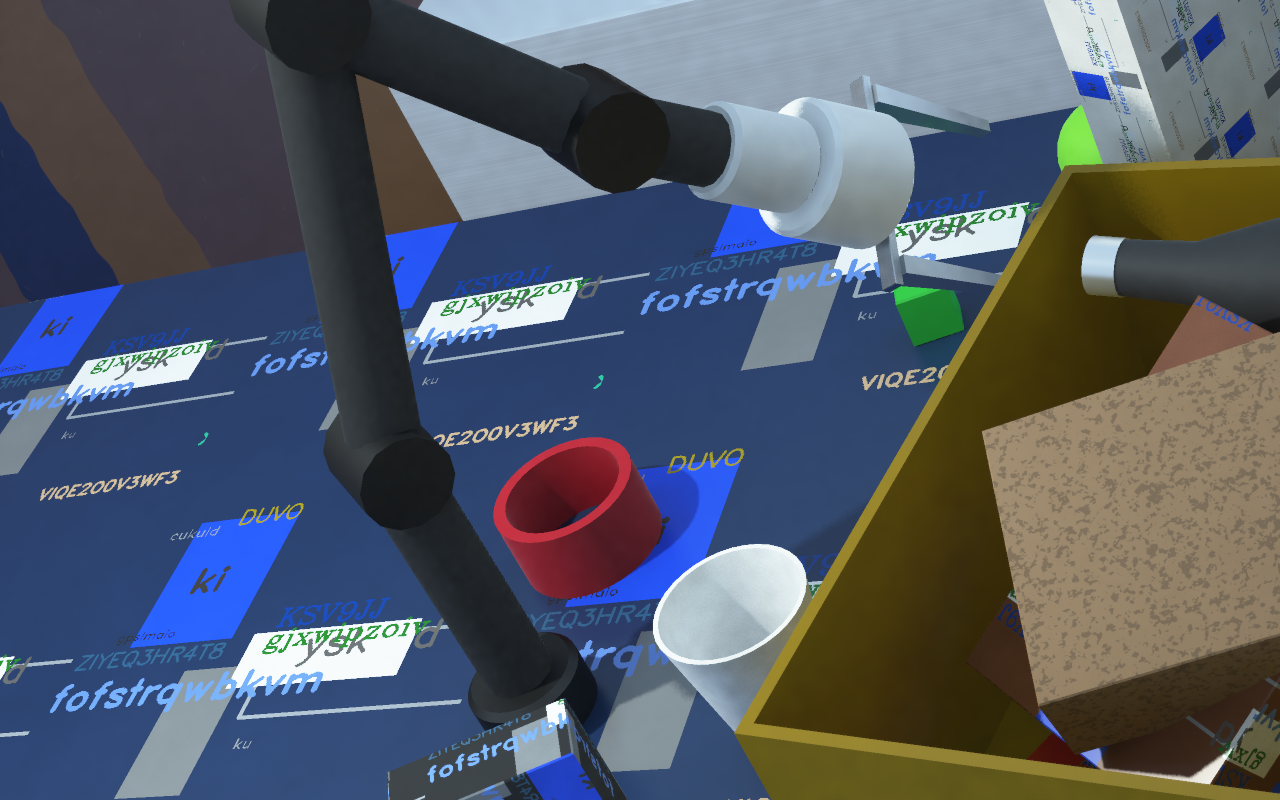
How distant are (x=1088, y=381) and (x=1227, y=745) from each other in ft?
1.015

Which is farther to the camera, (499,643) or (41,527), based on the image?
(41,527)

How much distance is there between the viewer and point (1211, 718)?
1.015 m

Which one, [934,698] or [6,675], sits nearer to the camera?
[934,698]

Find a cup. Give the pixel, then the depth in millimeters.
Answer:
(732, 622), 1290 millimeters

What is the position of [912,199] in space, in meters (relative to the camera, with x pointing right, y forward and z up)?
(0.186, 1.613, 0.137)

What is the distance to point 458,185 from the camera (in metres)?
2.770

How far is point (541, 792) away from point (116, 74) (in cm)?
260.3

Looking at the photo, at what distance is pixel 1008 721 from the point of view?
1.201 m

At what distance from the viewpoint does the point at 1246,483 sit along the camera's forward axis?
1.015 meters

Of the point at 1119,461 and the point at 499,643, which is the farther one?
the point at 499,643

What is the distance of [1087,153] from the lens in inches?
57.83

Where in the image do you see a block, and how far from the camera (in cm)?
(928, 313), 146.6 cm

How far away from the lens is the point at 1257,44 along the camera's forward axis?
126.8 cm

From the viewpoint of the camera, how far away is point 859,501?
1389 mm

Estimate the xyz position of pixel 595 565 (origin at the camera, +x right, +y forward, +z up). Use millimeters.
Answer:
(-27, 1413, -99)

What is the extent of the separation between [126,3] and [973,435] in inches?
99.20

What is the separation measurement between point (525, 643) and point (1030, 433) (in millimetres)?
358

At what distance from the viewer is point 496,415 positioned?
5.312 ft
